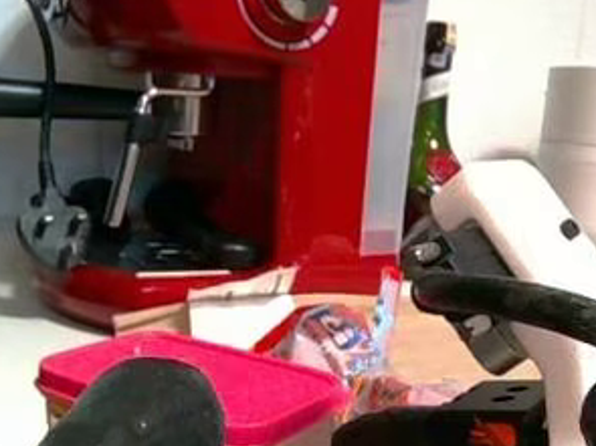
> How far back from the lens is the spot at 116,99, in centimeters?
approximately 59.8 cm
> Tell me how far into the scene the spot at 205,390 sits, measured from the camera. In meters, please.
approximately 0.098 m
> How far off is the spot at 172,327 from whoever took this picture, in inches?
approximately 20.4 in
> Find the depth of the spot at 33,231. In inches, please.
approximately 21.3 in
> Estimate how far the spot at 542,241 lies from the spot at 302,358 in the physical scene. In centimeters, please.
approximately 19.4 cm
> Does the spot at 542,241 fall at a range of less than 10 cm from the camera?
no
